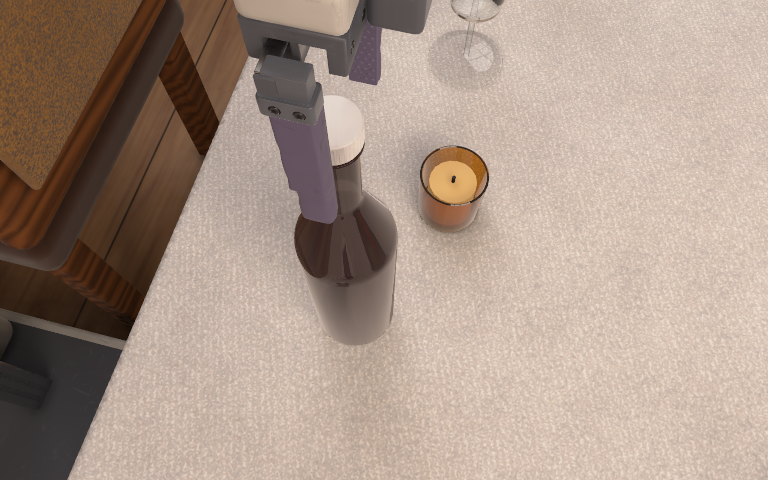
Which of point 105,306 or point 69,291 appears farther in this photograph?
point 69,291

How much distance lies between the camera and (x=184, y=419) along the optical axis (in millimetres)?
570

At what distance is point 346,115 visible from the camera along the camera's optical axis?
0.312 metres

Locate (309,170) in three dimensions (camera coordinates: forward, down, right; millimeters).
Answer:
(261, -30, -32)

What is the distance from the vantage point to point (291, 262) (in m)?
0.633

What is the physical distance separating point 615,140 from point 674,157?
0.220 ft

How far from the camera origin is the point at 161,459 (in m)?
0.556

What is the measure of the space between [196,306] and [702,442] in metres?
0.502

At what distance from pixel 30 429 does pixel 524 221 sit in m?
0.945

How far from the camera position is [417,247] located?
0.640m

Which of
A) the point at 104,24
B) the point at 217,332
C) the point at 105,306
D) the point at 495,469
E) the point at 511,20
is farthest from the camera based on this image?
the point at 105,306

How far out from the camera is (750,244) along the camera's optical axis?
644 millimetres

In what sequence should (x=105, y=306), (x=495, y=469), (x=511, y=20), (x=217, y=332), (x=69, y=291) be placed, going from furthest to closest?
1. (x=69, y=291)
2. (x=105, y=306)
3. (x=511, y=20)
4. (x=217, y=332)
5. (x=495, y=469)

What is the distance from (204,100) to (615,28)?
930mm

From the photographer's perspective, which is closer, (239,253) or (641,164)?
(239,253)

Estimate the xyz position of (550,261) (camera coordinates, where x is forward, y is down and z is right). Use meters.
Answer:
(0.635, 0.022, 0.174)

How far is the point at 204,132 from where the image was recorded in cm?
143.4

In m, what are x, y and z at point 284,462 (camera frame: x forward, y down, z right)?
(0.556, 0.203, -0.091)

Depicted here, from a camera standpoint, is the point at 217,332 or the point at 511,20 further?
the point at 511,20

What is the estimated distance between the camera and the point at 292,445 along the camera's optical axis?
1.842ft

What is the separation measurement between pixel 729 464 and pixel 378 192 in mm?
426

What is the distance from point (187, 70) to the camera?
1.264 metres

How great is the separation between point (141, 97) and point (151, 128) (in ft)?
1.771
